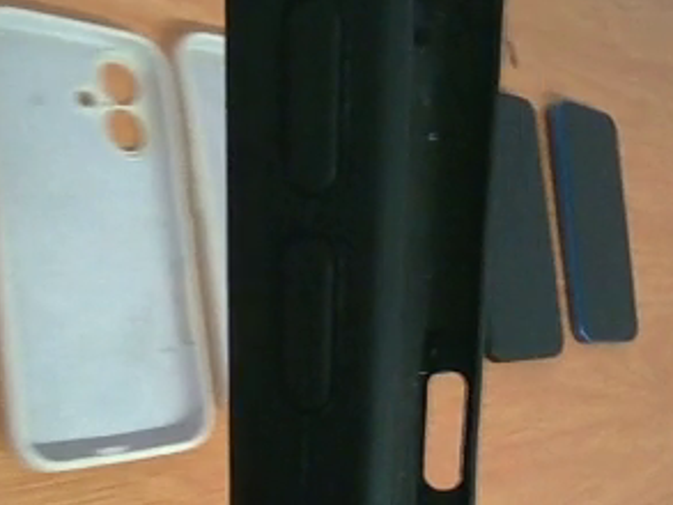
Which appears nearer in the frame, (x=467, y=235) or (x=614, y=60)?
(x=467, y=235)

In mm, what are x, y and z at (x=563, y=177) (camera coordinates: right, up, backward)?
(133, 43, -544)

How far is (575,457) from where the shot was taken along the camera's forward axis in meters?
0.507

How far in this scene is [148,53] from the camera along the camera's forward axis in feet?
1.119

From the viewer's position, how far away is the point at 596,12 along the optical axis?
24.86 inches

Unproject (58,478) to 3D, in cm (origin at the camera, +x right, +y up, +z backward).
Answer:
(-9.0, -7.3, -28.0)

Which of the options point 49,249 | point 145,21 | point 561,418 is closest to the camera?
point 49,249

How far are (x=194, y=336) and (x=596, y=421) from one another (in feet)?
0.977

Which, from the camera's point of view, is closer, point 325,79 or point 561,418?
point 325,79

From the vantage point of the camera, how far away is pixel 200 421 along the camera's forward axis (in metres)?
0.321

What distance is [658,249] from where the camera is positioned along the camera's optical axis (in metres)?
0.634

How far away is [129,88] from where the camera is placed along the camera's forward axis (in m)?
0.333

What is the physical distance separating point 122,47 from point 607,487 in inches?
14.68

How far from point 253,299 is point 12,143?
256 mm

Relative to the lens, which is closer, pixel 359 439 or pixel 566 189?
pixel 359 439

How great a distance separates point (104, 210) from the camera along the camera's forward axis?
1.025 feet

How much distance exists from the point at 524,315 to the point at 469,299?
0.385 m

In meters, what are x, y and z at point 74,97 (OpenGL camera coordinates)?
(-0.091, 0.053, -0.314)

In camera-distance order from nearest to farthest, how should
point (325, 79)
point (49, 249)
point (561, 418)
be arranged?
point (325, 79), point (49, 249), point (561, 418)

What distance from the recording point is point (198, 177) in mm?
346

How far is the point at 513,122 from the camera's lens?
0.511 m

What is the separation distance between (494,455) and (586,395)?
0.335 ft

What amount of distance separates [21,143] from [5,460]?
103 mm
